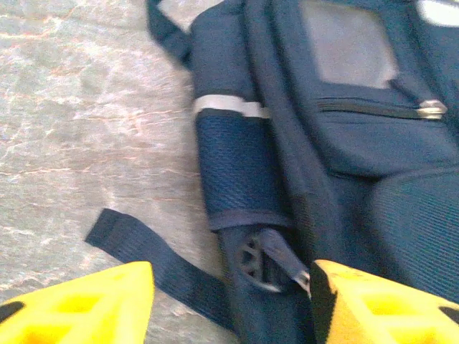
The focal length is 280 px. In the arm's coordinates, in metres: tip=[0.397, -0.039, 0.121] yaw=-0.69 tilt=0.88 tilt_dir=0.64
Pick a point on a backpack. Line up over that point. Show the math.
Backpack: at (358, 143)
Going straight down, the gripper lands at: (187, 284)
Offset right in the image ≈ 0.088 m
Offset up in the image ≈ 0.076 m
Image right, in the arm's axes = (cos(yaw), sin(yaw)) = (cos(-0.69), sin(-0.69)) = (0.771, -0.637)
Image up, in the arm's axes = (-sin(yaw), cos(yaw)) = (0.637, 0.771)
Move = offset right * image right + offset up * image up = 0.088 * (0.771, -0.637) + 0.076 * (0.637, 0.771) = (0.116, 0.003) m
Goal = tip + move = (0.397, -0.039) + (0.116, 0.003) = (0.513, -0.036) m
Length of the move = sqrt(0.116^2 + 0.003^2) = 0.116 m
Lined up to begin with (within 0.02 m)? 0.116 >= 0.02, so no
